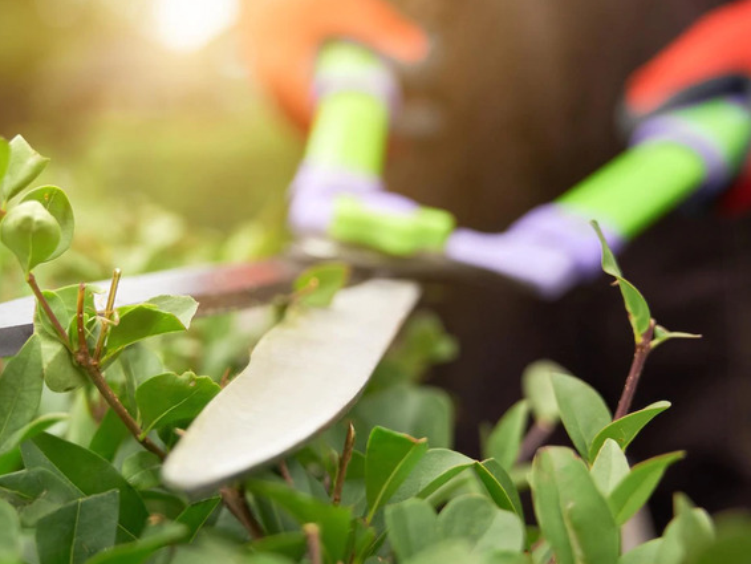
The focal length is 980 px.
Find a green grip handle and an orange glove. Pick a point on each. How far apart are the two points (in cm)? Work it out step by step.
Green grip handle: pixel (365, 155), depth ≈ 53.4 cm
Orange glove: pixel (315, 23), depth ≈ 62.0 cm
Difference across the image ≈ 9.4 cm
Depth difference = 62.0 - 53.4 = 8.6 cm
Distance = sqrt(difference across the image^2 + depth difference^2) = sqrt(9.4^2 + 8.6^2) = 12.7 cm
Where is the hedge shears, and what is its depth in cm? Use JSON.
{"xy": [373, 255], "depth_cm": 44.2}
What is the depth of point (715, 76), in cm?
52.9
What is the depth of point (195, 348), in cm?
40.4
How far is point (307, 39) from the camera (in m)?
0.627
